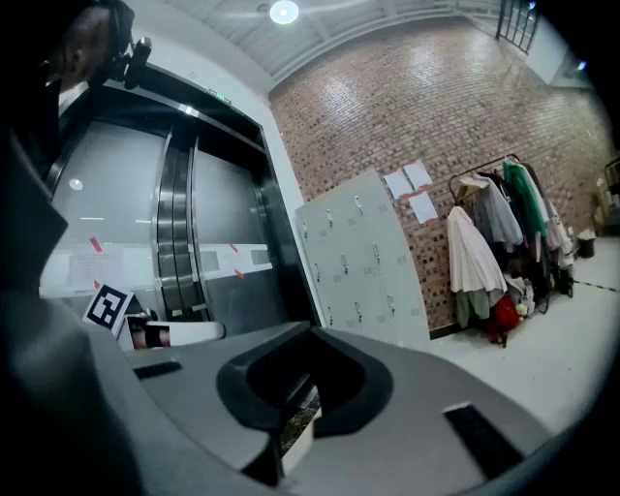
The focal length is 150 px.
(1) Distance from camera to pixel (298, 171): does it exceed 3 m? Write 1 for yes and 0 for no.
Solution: 0
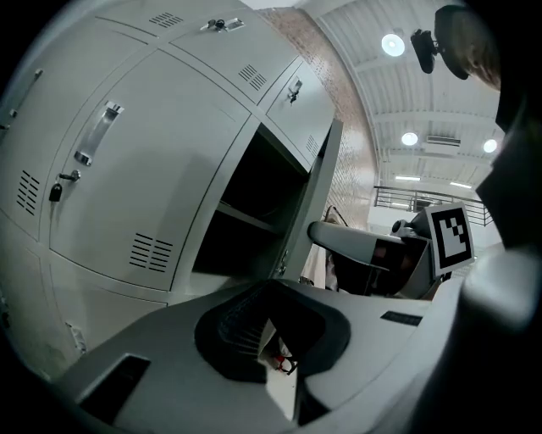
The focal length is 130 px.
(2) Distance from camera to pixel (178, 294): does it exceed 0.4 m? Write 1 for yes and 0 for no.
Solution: 0
